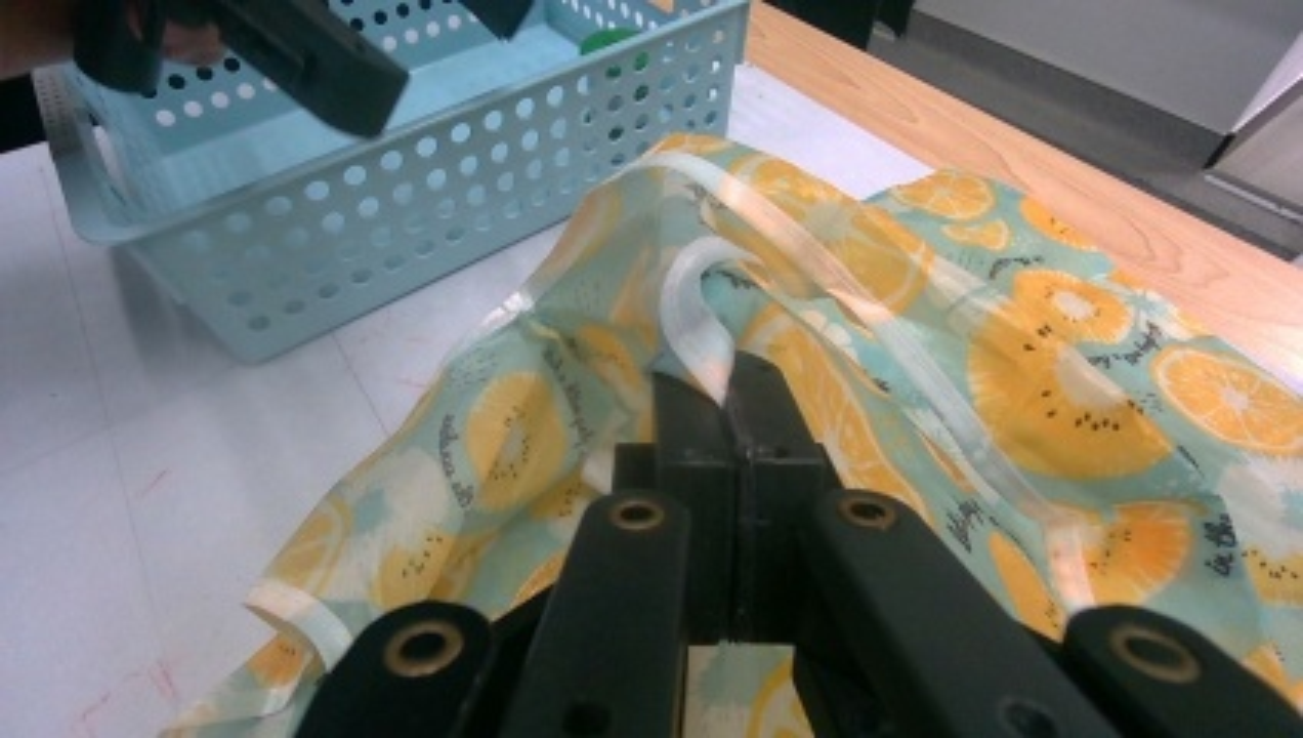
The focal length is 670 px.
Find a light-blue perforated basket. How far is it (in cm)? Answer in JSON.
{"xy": [290, 222], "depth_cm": 25.0}
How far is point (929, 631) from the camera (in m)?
0.05
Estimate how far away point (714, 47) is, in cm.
31.8
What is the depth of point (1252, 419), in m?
0.23
